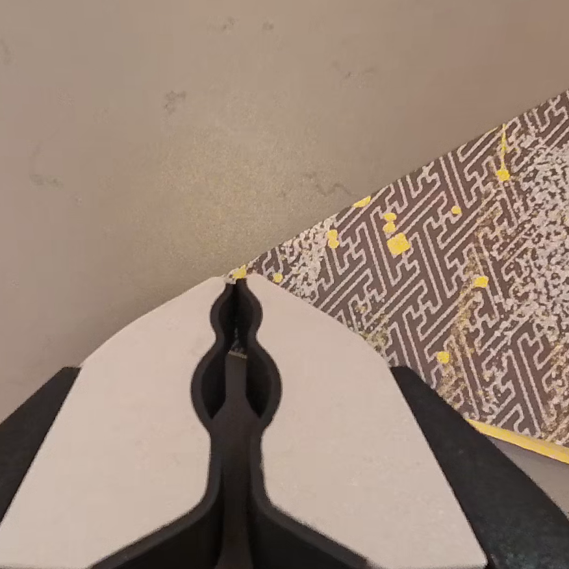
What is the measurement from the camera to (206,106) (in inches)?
6.24

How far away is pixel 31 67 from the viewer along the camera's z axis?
16.3 cm

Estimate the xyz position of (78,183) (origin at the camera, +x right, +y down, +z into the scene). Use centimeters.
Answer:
(-6.2, -3.0, 15.4)

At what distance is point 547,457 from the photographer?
135 millimetres

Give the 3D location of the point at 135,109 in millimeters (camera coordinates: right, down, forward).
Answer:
(-46, -52, 159)

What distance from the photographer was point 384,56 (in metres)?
0.160

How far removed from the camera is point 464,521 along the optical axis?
0.225ft

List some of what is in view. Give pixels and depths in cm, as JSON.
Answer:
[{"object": "smooth beige tabletop", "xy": [23, 39], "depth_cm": 16.5}]

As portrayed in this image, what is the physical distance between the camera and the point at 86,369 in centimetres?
9.1

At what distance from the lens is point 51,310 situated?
0.145m

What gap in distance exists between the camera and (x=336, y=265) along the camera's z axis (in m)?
0.147
